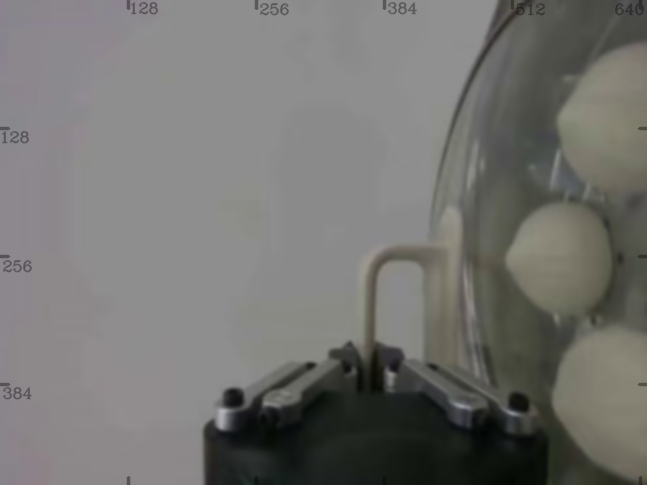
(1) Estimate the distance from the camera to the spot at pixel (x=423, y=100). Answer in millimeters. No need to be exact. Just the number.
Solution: 500
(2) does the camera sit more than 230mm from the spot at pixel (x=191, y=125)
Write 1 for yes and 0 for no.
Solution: 1
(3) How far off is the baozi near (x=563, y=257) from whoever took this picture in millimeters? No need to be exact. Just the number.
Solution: 256
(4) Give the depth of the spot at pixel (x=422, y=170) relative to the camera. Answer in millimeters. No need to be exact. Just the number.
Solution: 502
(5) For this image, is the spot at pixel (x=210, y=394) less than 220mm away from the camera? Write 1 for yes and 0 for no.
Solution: 0
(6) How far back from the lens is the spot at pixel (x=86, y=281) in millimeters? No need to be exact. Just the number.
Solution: 521
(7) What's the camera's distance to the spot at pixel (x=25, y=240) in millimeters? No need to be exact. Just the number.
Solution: 526
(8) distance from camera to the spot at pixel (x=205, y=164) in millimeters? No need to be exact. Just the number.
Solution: 511
